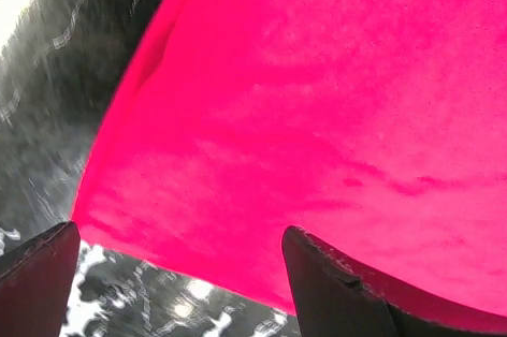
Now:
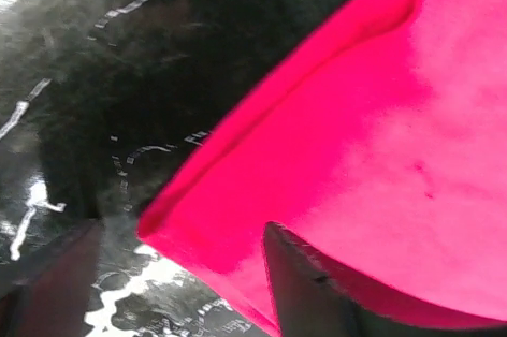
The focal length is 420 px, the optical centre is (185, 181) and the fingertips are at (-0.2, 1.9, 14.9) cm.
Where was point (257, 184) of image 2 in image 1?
[130, 180]
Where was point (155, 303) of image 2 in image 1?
[103, 277]
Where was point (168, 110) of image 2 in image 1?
[56, 156]
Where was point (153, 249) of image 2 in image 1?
[84, 242]
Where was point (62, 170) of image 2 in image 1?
[9, 210]
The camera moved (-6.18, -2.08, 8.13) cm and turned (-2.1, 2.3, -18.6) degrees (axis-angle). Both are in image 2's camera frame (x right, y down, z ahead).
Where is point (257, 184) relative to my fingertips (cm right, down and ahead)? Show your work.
In image 1: (130, 180)
Lens distortion: small
Corrected for the turn = (130, 180) rotated by (2.1, -2.3, 18.6) degrees = (119, 144)
Shift in x = 119 - 257 = -138 px
Pixels from centre = 119 - 185 = -66 px
Depth = (focal length * move right - pixels from centre * move ahead) / shift = (420 * (-6.18) - (-66) * 8.13) / (-138) = (-2595.6 - (-536.58)) / (-138) = -2059.02 / (-138) = 14.9 cm
Right of the camera = (x - centre x) * depth / focal length = (257 - 185) * 14.9 / 420 = 2.6 cm
Down from the camera = (y - centre y) * depth / focal length = (184 - 181) * 14.9 / 420 = 0.1 cm
From the fingertips = (right, down, depth) - fingertips = (2.6, 0.1, 14.9) - (-0.2, 1.9, 14.9) = (2.8, -1.8, 0.0) cm
If I closed now, would that point be between the fingertips? maybe
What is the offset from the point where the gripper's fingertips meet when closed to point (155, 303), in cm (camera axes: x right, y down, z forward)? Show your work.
In image 1: (103, 277)
Lens distortion: small
Corrected for the turn = (103, 277) rotated by (2.1, -2.3, 18.6) degrees = (62, 228)
Shift in x = 62 - 155 = -93 px
Pixels from centre = 62 - 185 = -123 px
Depth = (focal length * move right - pixels from centre * move ahead) / shift = (420 * (-6.18) - (-123) * 8.13) / (-93) = (-2595.6 - (-999.99)) / (-93) = -1595.61 / (-93) = 17.2 cm
Right of the camera = (x - centre x) * depth / focal length = (155 - 185) * 17.2 / 420 = -1.2 cm
Down from the camera = (y - centre y) * depth / focal length = (303 - 181) * 17.2 / 420 = 5.0 cm
From the fingertips = (right, down, depth) - fingertips = (-1.2, 5.0, 17.2) - (-0.2, 1.9, 14.9) = (-1.0, 3.1, 2.3) cm
If I closed now, would that point be between the fingertips? no
